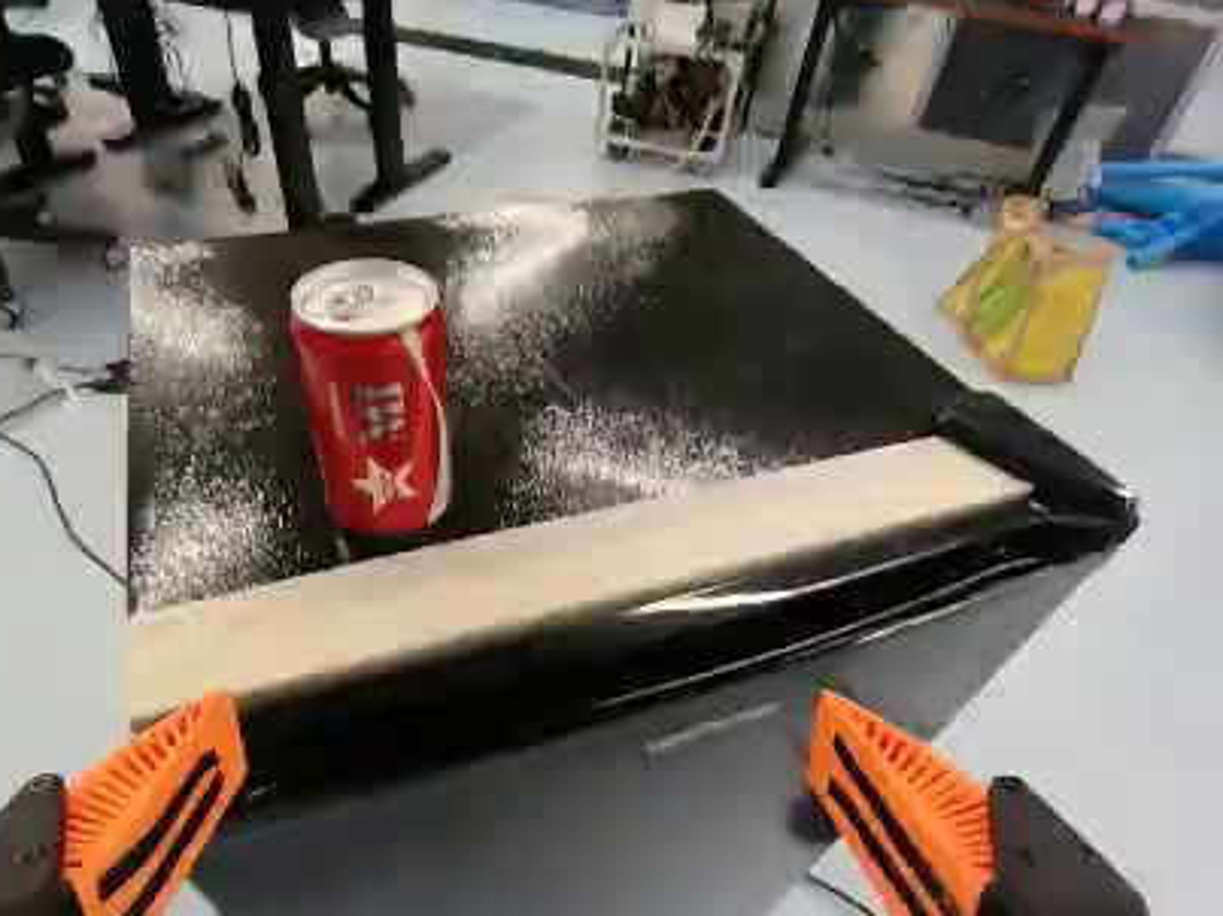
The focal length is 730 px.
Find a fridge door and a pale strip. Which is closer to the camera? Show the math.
Fridge door: at (526, 862), depth ~ 39.6 cm
Pale strip: at (587, 577), depth ~ 31.6 cm
Comparison: 31.6 < 39.6
Answer: pale strip
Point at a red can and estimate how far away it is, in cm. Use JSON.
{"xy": [374, 398], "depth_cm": 28.2}
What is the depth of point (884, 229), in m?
2.604
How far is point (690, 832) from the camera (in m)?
0.462
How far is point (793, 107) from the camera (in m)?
2.756
